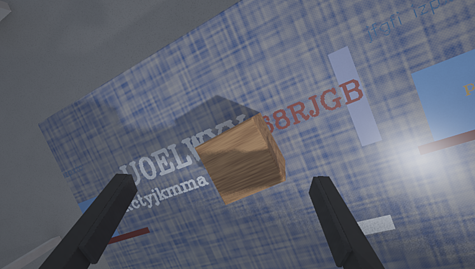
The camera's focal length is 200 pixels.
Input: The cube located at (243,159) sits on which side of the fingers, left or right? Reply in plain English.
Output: To grasp the cube located at (243,159), the jaws have to slide right.
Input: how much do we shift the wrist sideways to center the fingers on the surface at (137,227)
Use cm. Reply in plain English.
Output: Compared with the fingertips, the surface at (137,227) sits off to the side by 10.5 cm to the left.
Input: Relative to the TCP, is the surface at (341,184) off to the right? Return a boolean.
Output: True
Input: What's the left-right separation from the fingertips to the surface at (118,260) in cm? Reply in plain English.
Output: The lateral shift required before the jaws line up with the surface at (118,260) is 13.6 cm to the left.
